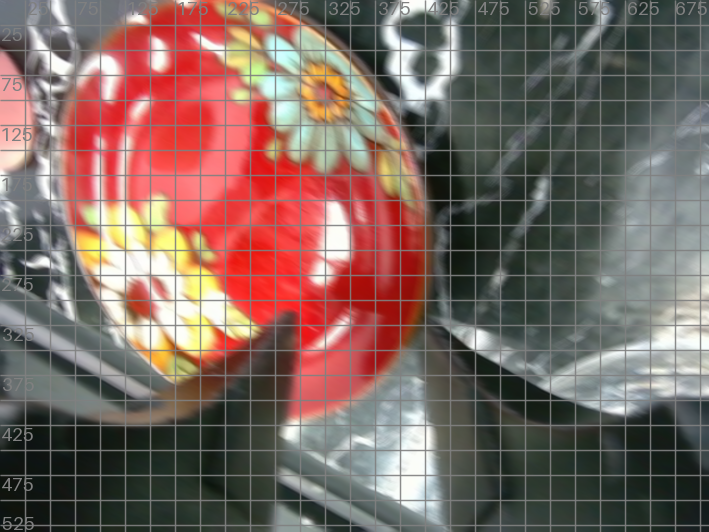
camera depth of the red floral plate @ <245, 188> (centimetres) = 16
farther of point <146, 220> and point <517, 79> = point <146, 220>
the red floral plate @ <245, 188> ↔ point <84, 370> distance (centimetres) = 18
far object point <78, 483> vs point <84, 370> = point <84, 370>
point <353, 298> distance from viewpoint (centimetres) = 16
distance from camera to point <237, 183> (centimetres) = 16
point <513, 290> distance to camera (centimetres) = 15
